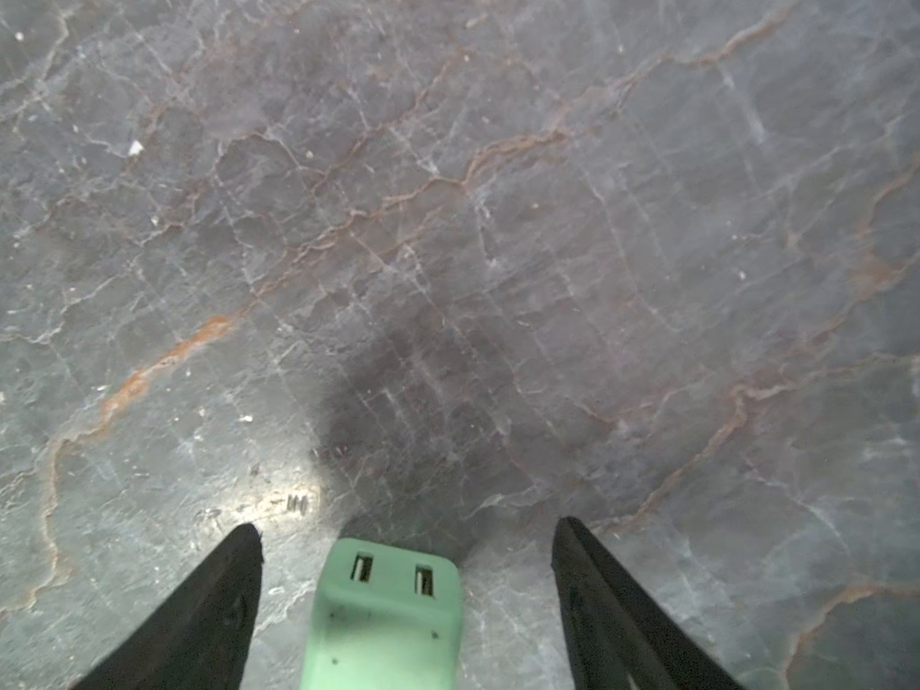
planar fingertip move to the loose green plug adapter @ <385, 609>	Left: 0.2 inches, down: 0.7 inches.
